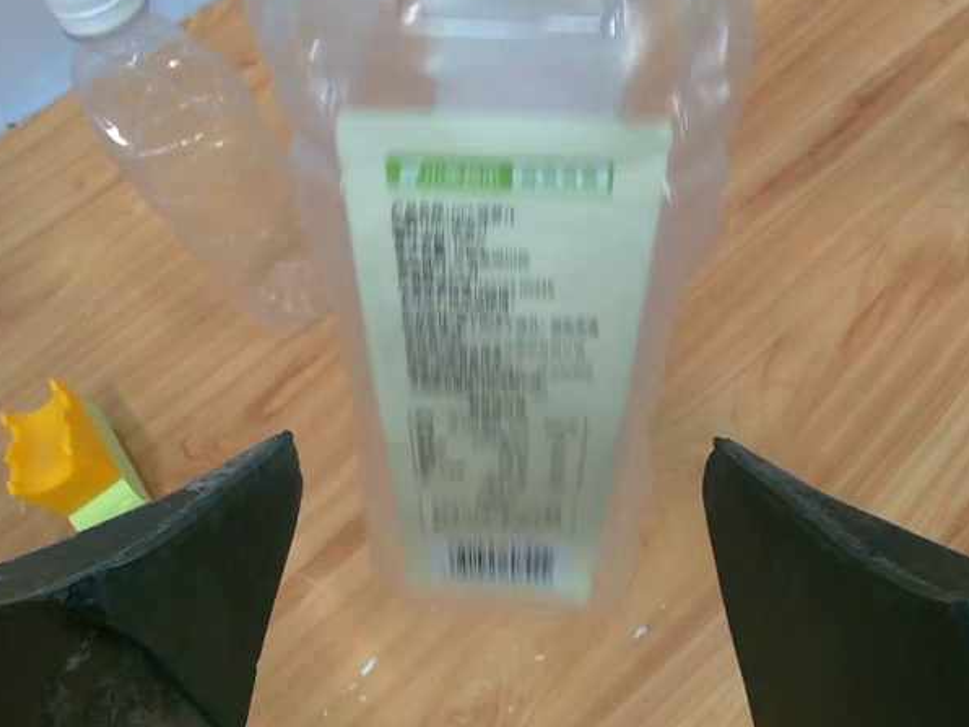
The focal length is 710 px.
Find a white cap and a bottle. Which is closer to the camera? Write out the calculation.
White cap: pixel (82, 10), depth: about 24.1 cm
Bottle: pixel (168, 103), depth: about 27.1 cm
Depths: 24.1 < 27.1
Answer: white cap
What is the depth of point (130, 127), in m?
0.273
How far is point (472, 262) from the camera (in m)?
0.121
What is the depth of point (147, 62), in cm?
26.2
